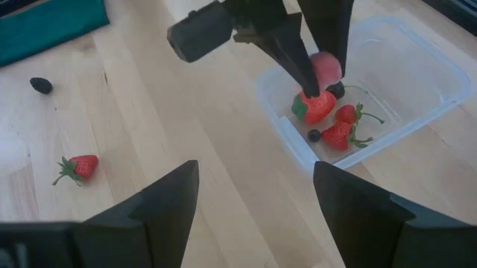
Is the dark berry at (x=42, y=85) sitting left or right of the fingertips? left
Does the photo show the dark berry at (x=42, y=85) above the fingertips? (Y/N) Y.
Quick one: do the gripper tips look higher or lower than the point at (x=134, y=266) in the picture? Higher.
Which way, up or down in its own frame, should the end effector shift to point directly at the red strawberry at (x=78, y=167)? down
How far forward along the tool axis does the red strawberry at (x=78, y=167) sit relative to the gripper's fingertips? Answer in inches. 6.9
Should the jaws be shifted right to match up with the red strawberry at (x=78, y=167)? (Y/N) N.
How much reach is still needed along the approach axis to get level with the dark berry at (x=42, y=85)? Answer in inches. 11.3
